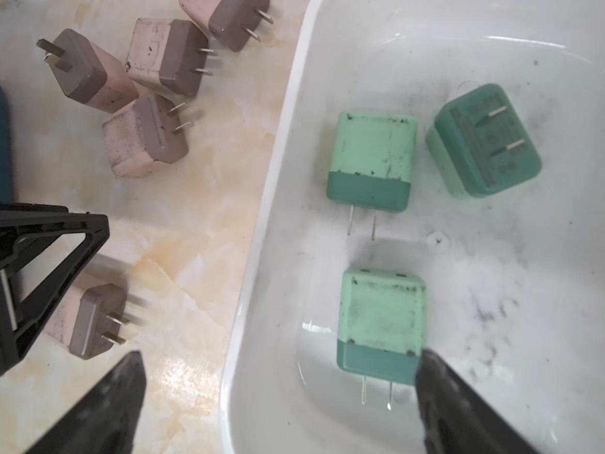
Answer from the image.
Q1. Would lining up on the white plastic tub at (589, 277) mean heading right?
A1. yes

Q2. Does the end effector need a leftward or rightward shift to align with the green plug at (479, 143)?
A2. right

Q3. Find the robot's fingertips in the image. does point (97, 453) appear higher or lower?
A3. lower

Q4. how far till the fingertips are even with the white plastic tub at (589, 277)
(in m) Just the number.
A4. 0.067

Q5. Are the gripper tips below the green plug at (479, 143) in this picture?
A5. yes

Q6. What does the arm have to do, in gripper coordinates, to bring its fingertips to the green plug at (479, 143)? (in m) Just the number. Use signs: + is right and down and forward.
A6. (0.083, -0.044, 0.072)

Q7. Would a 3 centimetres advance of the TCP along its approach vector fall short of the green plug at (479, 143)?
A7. yes

